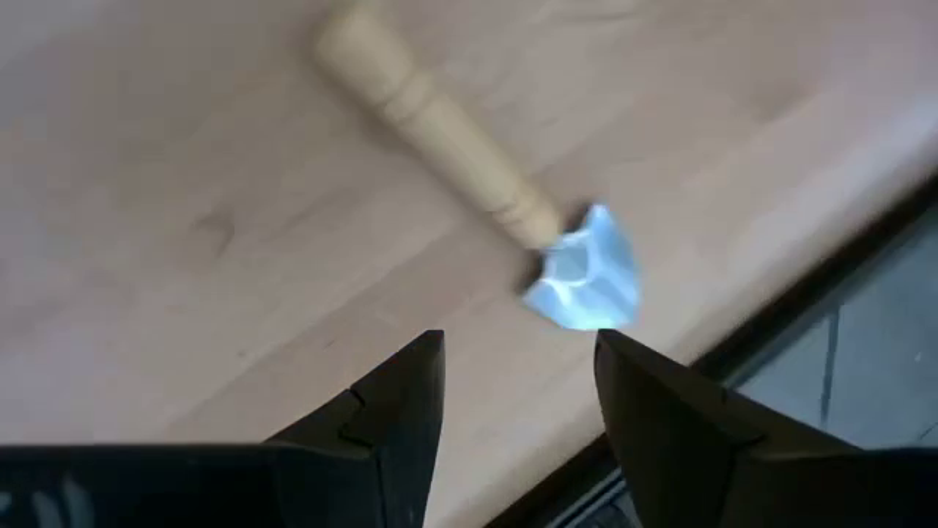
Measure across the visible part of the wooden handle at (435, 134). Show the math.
Physical size ~ 1.9 cm
Endpoints: (418, 150), (462, 110)
Size in the image = sqrt((462 - 418)**2 + (150 - 110)**2) = 59 px
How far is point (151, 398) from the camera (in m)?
0.144
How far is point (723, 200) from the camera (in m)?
0.228
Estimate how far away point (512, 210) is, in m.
0.173
